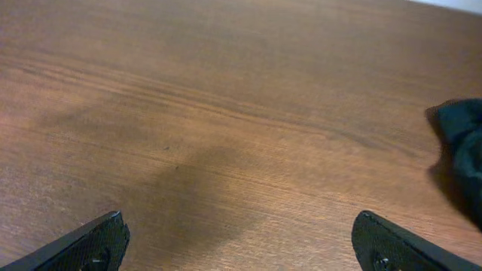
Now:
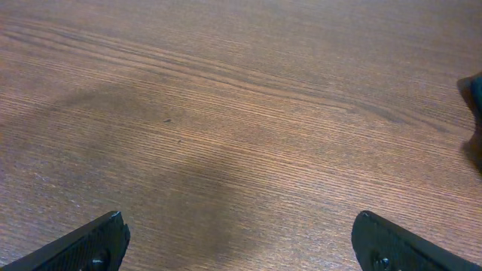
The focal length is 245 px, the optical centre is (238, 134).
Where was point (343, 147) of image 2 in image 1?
[323, 172]
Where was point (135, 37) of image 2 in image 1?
[137, 70]
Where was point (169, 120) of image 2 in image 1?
[168, 148]
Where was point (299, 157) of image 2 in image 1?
[284, 181]
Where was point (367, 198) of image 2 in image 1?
[344, 217]
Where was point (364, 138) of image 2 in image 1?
[342, 163]
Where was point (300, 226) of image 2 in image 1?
[284, 243]
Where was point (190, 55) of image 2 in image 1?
[187, 87]
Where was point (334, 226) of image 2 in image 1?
[314, 243]
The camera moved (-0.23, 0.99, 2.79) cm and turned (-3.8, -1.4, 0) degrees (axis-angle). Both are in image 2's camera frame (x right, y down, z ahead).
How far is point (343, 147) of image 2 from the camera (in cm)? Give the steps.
Match in image 1: (323, 172)
Lens distortion: small
With the camera's turn undone = (323, 172) rotated by (3.8, 1.4, 0) degrees = (329, 156)
Shift in x = 329 - 343 = -14 px
Pixels from centre = 329 - 238 = 91 px
Depth = (focal length * move right - pixels from centre * move ahead) / shift = (245 * (-0.23) - 91 * 2.79) / (-14) = (-56.35 - 253.89) / (-14) = -310.24 / (-14) = 22.2 cm
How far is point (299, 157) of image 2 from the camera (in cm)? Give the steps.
Match in image 1: (284, 181)
Lens distortion: small
With the camera's turn undone = (284, 181) rotated by (3.8, 1.4, 0) degrees = (290, 165)
Shift in x = 290 - 299 = -9 px, too small to triangulate
Estimated depth: about 21.5 cm
